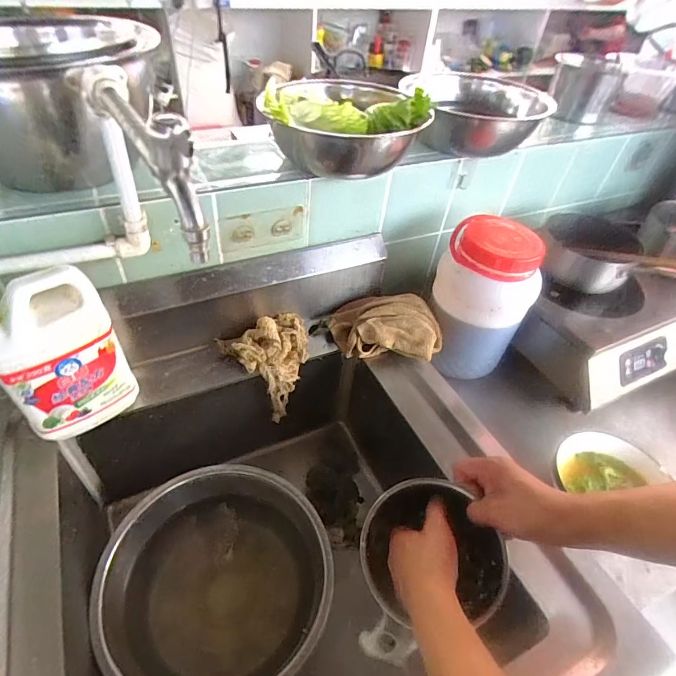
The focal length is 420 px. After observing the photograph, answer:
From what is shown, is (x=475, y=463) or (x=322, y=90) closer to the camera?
(x=475, y=463)

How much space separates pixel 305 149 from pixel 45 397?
0.479 metres

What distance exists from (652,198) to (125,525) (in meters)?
1.315

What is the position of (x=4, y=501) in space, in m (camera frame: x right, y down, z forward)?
(-0.422, 0.207, 0.515)

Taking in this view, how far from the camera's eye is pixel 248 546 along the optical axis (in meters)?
0.709

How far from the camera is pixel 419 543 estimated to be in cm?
44.1

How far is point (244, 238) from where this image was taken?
2.204ft

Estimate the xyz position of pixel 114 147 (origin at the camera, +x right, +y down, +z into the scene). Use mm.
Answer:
(-251, -212, 473)

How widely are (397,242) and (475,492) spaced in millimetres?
507

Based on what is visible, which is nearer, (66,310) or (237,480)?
(66,310)

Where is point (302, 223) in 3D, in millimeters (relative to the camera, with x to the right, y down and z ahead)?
(-58, -187, 699)

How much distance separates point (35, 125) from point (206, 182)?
20.3 centimetres

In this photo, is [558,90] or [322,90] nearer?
[322,90]

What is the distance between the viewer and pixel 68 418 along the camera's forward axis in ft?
1.833

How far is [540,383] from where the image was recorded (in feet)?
2.706

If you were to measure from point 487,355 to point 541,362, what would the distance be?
0.105 m

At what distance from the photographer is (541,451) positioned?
802mm

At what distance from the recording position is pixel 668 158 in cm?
99.2

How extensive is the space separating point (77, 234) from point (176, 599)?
23.08 inches

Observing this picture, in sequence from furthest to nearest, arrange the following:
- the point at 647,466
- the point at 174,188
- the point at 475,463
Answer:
the point at 647,466
the point at 475,463
the point at 174,188

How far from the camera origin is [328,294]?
785 mm

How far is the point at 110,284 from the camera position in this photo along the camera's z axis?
2.031 feet

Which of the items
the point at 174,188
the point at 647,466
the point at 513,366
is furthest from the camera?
the point at 513,366
